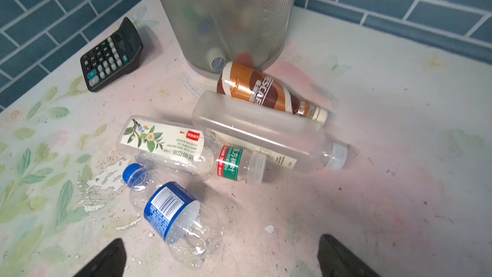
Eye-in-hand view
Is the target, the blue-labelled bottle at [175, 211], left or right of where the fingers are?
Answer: I'd say left.
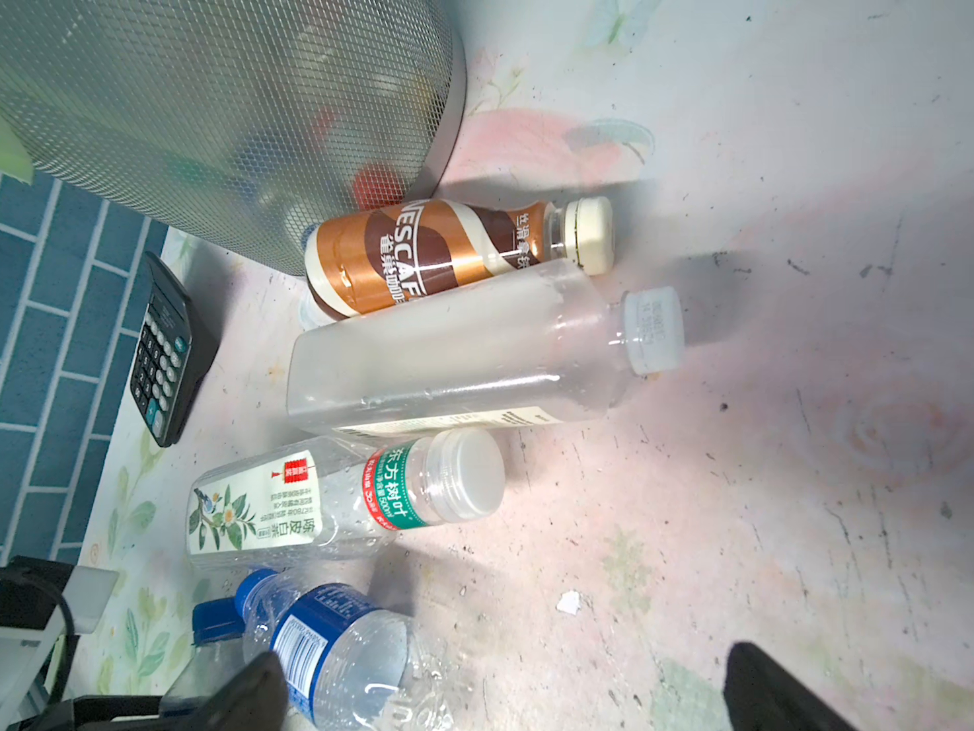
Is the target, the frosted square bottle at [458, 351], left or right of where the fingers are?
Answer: I'd say left.
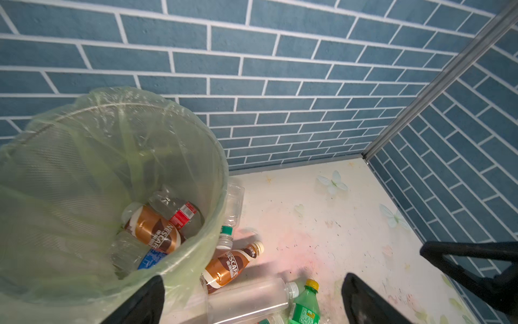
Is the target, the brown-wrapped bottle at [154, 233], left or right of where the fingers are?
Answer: I'd say left.
